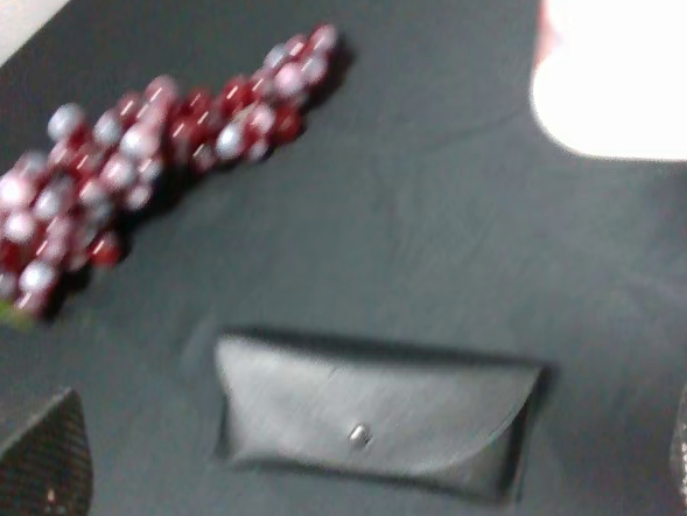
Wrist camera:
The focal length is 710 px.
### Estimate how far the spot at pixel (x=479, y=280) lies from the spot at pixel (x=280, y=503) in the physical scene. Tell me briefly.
6.6in or so.

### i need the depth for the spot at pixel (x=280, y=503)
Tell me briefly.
Roughly 15.0in from the viewpoint.

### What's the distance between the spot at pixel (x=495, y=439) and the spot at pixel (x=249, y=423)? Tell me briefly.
Roughly 5.0in in a straight line.

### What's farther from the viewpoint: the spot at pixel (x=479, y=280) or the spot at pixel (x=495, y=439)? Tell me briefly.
The spot at pixel (x=479, y=280), by depth.

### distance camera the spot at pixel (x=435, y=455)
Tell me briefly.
The camera is 14.0in from the spot at pixel (x=435, y=455).

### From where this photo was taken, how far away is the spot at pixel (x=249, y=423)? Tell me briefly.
The spot at pixel (x=249, y=423) sits about 14.7in away.

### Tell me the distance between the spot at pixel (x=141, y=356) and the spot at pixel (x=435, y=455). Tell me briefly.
Just about 7.1in.

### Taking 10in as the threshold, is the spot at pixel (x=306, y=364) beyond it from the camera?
Yes.

